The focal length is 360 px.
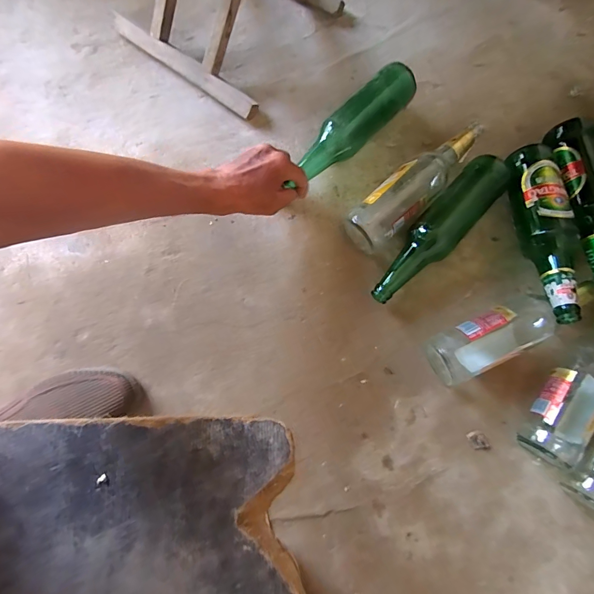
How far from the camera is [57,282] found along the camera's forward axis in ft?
1.785

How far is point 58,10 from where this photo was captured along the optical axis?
666 mm

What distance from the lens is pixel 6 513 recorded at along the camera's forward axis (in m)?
0.280

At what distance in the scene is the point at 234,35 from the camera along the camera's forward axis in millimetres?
641

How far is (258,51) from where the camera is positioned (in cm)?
65.0

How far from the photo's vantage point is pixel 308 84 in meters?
0.631

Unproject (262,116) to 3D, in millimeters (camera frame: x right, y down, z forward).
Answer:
(-58, -301, 602)

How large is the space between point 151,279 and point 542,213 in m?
0.561

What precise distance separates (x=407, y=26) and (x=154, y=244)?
60.4cm

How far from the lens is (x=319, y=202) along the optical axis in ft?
1.878

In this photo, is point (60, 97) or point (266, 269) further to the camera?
point (60, 97)

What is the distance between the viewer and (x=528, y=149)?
0.544 meters

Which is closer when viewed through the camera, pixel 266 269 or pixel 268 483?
pixel 268 483

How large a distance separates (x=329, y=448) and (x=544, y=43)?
80.3 cm

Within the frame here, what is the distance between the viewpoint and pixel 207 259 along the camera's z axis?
0.550 meters

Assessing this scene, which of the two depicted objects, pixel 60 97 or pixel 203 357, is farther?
pixel 60 97

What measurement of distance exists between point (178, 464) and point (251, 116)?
0.533m

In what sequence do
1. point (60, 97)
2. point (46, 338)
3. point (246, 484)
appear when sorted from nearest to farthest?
point (246, 484)
point (46, 338)
point (60, 97)

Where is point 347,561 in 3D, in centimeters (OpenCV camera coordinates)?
(6.8, 35.7, 48.7)

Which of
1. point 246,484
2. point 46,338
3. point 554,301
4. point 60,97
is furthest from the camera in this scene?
point 60,97

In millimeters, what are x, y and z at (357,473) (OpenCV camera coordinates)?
(84, 246, 501)

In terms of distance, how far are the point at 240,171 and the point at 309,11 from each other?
0.448 metres

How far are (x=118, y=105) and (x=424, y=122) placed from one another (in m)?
0.523
